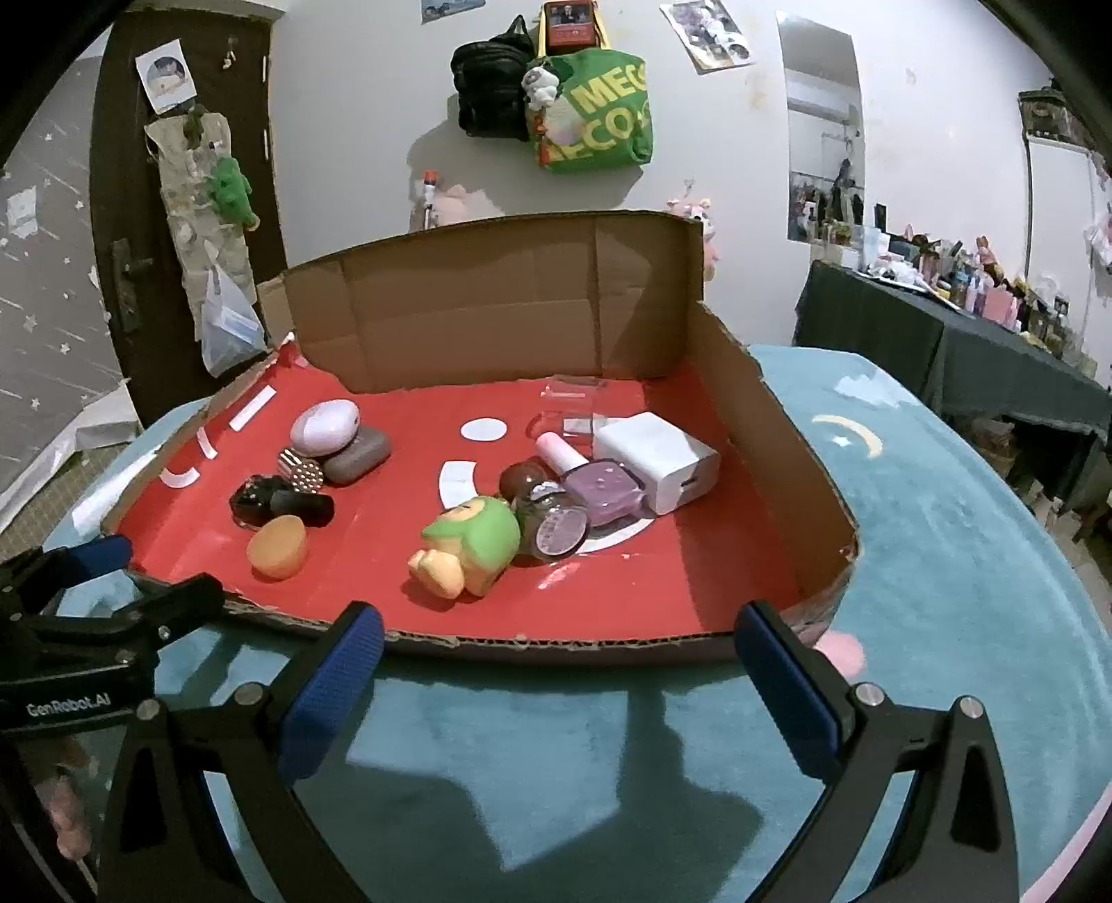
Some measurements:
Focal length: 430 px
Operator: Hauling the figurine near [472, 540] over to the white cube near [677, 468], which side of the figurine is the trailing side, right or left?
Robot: Left.
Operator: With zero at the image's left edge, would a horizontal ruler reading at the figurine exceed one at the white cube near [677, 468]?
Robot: No.
